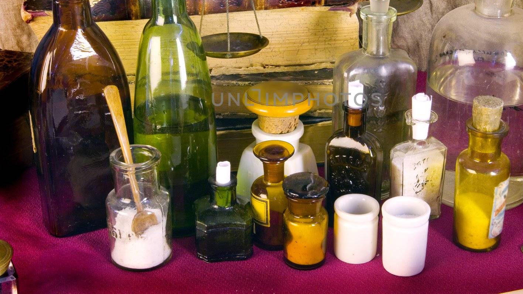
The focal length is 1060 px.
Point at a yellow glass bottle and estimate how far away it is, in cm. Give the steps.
Pixel: (481, 180)
Opposite edges: (475, 250), (489, 97)
Size in the image = √((489 − 475)² + (250 − 97)²) = 154 px
Real size ≈ 13.5 cm
Depth = focal length × real size ÷ size in the image = 1060 × 13.5 ÷ 154 = 92.9 cm
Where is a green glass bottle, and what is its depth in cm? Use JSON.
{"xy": [176, 94], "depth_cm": 95.6}
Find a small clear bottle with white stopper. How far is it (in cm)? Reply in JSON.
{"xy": [379, 74], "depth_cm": 99.3}
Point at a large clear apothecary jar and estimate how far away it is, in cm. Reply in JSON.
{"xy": [491, 70], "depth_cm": 101.8}
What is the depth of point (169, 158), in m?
0.952
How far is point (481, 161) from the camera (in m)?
0.922
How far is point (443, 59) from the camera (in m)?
1.027
